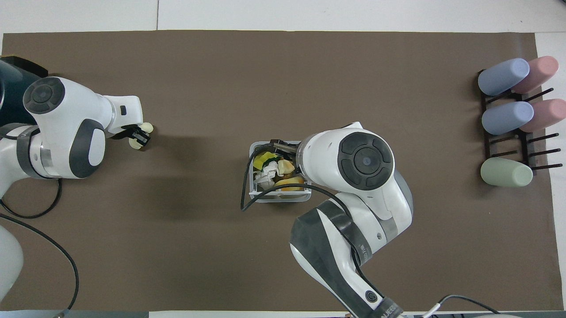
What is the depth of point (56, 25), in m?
0.92
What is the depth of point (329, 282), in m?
0.38
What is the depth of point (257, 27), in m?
0.90
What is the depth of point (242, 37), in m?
0.89
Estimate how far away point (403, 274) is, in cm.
81.9
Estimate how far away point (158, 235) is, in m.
0.83
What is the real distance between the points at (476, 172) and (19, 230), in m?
1.27
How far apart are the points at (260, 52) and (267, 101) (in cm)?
14.9
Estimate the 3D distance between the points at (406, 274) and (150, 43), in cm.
97.8
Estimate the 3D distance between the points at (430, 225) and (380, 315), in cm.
57.9
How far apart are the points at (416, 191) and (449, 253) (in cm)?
18.9
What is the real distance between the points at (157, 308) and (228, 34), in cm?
79.1
